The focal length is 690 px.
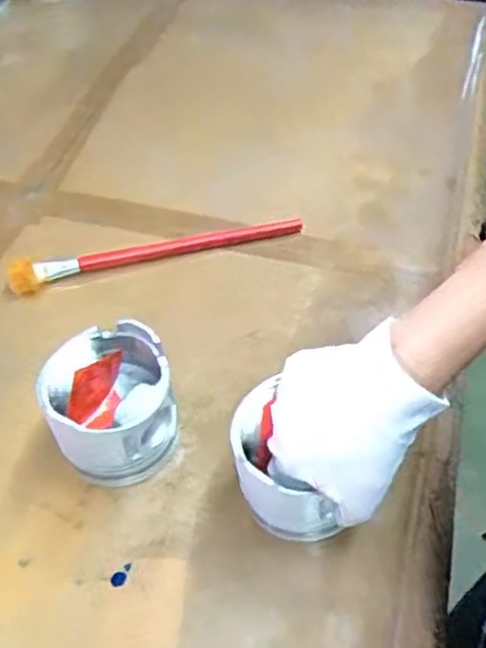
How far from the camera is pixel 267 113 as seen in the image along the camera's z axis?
871 millimetres

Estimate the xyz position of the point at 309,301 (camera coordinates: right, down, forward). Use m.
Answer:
(0.062, -0.021, 0.642)

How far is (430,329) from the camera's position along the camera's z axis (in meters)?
0.40

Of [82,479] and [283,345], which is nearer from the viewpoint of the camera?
[82,479]

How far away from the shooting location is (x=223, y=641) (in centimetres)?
46.0

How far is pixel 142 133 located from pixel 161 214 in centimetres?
20.1

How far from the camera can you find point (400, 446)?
0.41 m

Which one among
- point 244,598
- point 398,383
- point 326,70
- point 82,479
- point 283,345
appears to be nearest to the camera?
point 398,383

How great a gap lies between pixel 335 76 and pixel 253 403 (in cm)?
57.8

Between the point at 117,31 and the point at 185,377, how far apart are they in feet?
2.17

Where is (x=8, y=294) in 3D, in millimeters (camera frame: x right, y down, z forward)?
(-217, -28, 646)

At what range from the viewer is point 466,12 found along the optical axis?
3.169 feet

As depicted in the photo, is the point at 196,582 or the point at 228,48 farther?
the point at 228,48

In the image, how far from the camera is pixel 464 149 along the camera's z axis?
2.491ft

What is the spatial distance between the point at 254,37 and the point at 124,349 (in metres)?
0.58

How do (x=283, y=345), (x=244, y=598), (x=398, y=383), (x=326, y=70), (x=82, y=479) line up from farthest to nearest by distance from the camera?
(x=326, y=70), (x=283, y=345), (x=82, y=479), (x=244, y=598), (x=398, y=383)

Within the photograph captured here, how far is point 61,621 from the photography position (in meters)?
0.47

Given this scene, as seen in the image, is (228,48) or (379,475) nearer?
(379,475)

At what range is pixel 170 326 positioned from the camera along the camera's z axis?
0.64 m

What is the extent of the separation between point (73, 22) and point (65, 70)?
70 millimetres

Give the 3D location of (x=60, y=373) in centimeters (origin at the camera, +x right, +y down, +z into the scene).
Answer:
(-13.1, 3.5, 50.0)

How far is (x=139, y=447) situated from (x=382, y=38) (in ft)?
2.34

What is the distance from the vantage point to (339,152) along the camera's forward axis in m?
0.79
